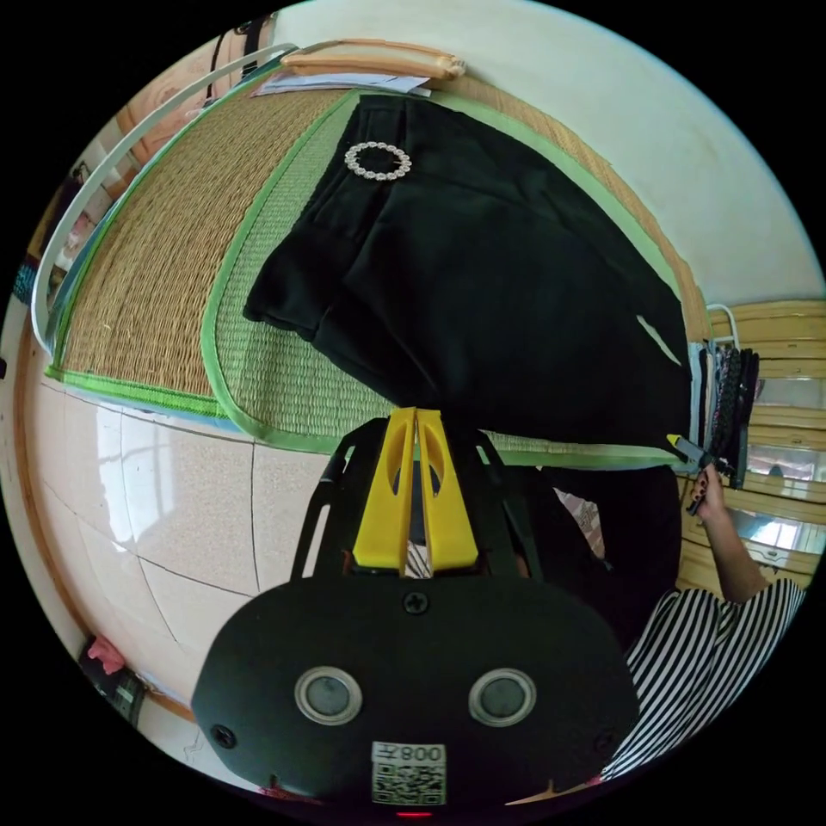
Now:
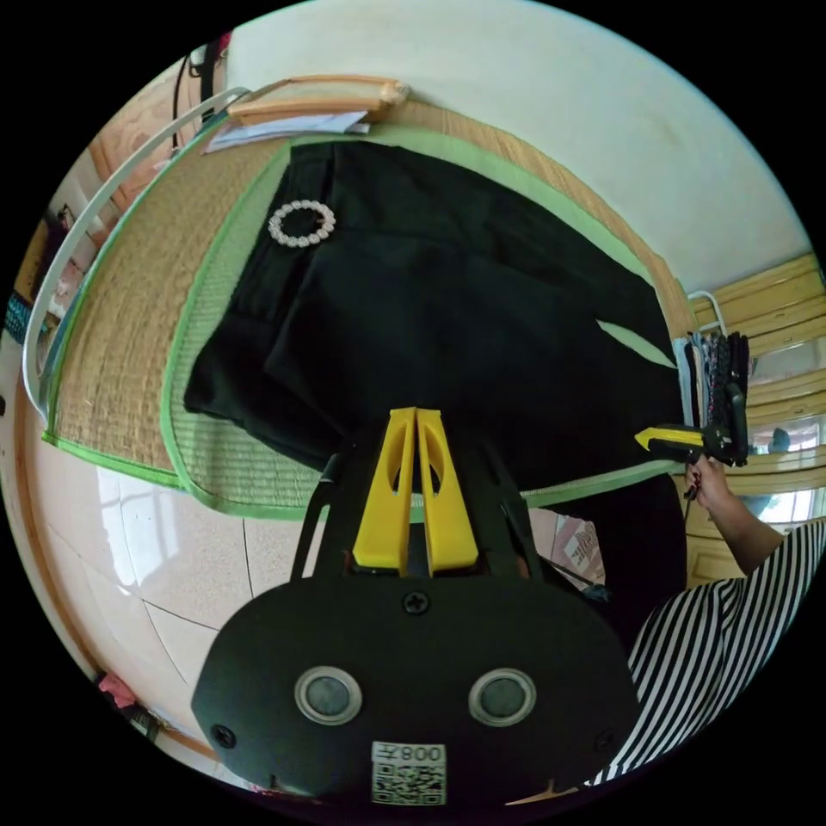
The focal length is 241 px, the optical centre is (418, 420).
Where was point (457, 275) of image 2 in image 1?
[523, 235]
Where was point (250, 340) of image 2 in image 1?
[328, 253]
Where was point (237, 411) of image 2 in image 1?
[311, 317]
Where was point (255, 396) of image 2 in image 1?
[333, 307]
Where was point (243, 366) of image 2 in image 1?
[320, 275]
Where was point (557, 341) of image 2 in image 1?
[601, 313]
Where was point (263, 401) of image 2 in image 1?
[341, 313]
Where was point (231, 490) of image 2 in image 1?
[283, 418]
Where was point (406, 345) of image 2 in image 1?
[480, 287]
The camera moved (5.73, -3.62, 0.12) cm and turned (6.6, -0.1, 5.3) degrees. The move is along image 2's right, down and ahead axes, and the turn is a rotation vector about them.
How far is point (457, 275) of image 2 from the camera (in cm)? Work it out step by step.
Match in image 1: (523, 235)
Lens distortion: too large to triangulate
Depth ≈ 22.8 cm
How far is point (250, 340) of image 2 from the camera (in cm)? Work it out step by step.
Match in image 1: (328, 253)
Lens distortion: too large to triangulate
Depth ≈ 16.0 cm
